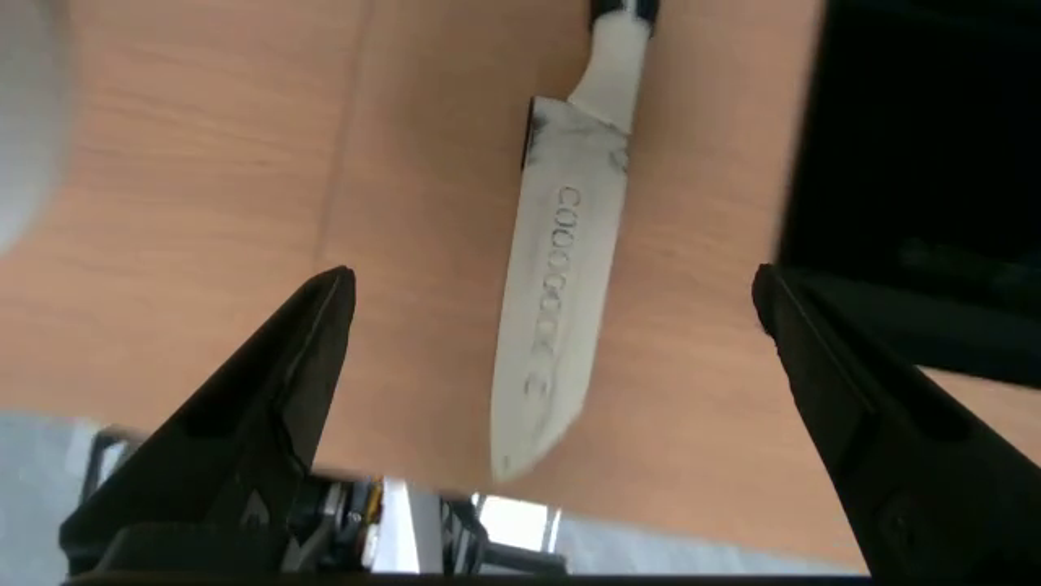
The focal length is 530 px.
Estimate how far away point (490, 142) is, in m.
0.24
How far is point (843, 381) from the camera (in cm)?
9.5
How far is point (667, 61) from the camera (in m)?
0.25
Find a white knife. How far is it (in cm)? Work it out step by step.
Pixel: (576, 155)
Edges: (515, 229), (614, 246)
Size in pixels = sqrt((614 - 515)^2 + (246 - 229)^2) = 100 px
Real size ≈ 4.5 cm
Distance = focal length * real size / size in pixels = 530 * 4.5 / 100 = 23.9 cm
